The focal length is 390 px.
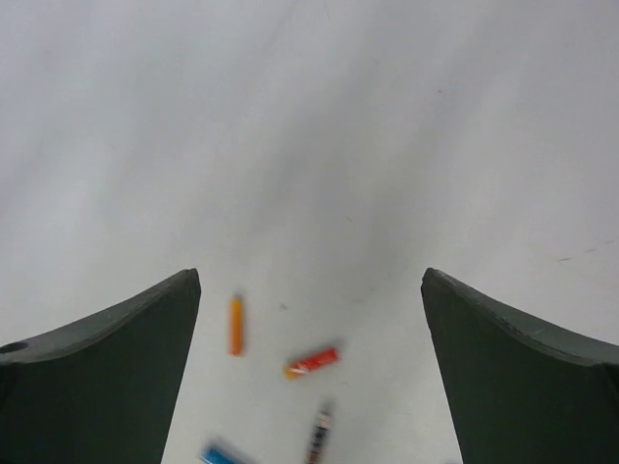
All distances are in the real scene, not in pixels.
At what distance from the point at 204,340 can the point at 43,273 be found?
0.16 m

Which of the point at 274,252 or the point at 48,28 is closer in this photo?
the point at 274,252

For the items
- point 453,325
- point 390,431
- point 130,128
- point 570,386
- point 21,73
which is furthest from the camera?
point 21,73

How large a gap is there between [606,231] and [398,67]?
0.20 metres

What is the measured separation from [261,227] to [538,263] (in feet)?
0.70

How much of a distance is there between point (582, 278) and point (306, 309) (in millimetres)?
204

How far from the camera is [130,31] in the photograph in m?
0.36

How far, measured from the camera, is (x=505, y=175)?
0.29 metres

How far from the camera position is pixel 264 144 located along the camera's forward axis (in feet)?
1.07

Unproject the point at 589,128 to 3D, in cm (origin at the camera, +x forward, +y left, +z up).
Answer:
(29.0, -21.5, 8.0)

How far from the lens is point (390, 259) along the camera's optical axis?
295 millimetres

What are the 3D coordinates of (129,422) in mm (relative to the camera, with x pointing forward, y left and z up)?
(94, 44, -47)

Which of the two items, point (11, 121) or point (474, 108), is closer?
point (474, 108)

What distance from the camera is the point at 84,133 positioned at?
352 mm

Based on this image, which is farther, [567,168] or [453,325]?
[567,168]

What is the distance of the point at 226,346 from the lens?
0.986ft

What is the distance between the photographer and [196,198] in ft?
1.07

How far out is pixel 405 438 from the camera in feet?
0.89

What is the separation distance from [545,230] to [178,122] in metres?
0.31

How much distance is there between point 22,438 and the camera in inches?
2.48

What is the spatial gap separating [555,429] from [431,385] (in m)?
0.23

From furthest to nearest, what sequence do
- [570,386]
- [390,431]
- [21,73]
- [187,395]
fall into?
[21,73] > [187,395] > [390,431] > [570,386]

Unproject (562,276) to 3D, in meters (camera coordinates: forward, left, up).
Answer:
(0.276, -0.185, -0.032)
